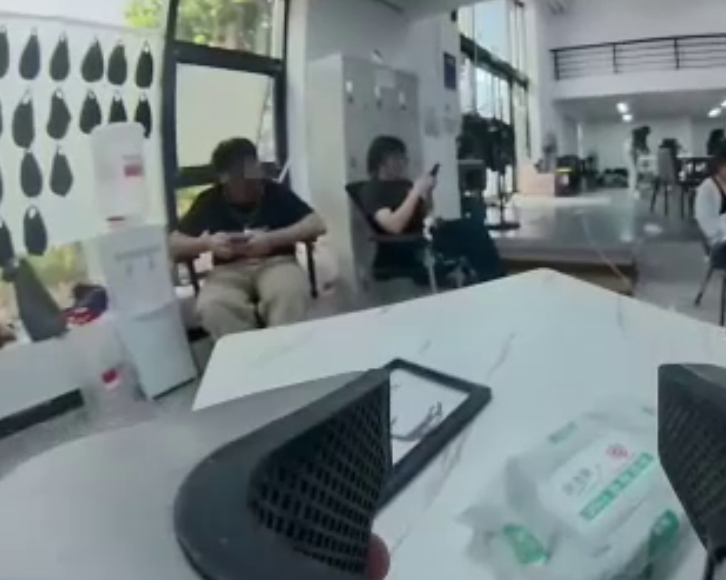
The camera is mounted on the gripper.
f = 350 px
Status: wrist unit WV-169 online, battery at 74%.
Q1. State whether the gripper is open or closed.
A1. The gripper is open, with its two jaws spread well apart.

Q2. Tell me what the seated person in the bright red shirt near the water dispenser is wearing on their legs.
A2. The person seated near the water dispenser wears a black shirt, not a red one, with khaki trousers.

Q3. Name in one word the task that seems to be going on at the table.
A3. Grasping

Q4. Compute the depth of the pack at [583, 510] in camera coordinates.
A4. roughly 0.20 m

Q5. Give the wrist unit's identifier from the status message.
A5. WV-169

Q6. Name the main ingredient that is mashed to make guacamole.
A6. Avocado

